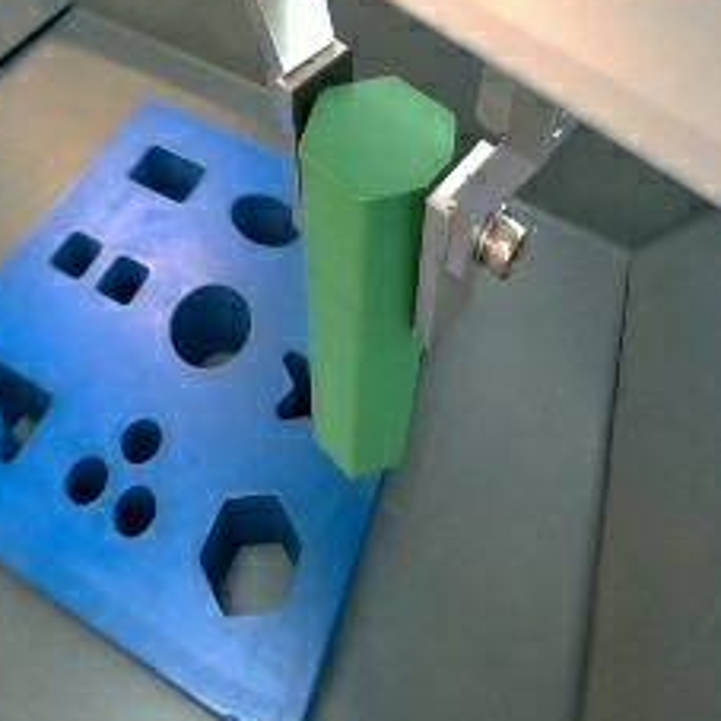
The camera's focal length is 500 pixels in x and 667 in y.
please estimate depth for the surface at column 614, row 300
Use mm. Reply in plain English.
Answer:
Seen from the camera, the surface at column 614, row 300 lies at a depth of 367 millimeters.
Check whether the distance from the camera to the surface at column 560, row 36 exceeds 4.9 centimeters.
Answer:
Yes.
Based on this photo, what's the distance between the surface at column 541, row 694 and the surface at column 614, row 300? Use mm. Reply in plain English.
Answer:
As the crow flies, the surface at column 541, row 694 to the surface at column 614, row 300 is 221 millimeters.
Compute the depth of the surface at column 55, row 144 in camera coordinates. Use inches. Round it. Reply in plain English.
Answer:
The surface at column 55, row 144 appears at a camera distance of 15 inches.
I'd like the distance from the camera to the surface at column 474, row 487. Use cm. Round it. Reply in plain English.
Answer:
The surface at column 474, row 487 lies at roughly 29 centimeters from the camera.
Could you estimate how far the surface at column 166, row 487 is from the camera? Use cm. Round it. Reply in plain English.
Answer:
From the lens, the surface at column 166, row 487 is about 22 centimeters away.
